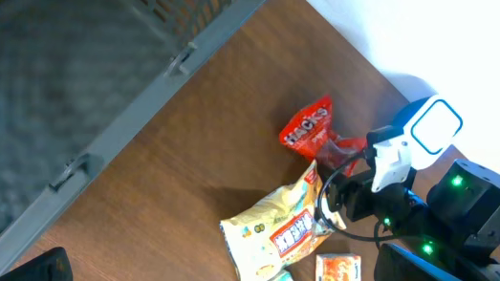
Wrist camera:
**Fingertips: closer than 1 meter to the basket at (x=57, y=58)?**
Yes.

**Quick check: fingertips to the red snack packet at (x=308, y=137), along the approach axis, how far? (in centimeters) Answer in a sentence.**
In the gripper's forward direction, the gap from the tips to the red snack packet at (x=308, y=137) measures 40.1 centimeters.

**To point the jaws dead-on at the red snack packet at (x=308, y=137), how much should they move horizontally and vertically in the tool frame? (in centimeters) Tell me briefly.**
Go 13.5 centimeters right and 12.8 centimeters down.

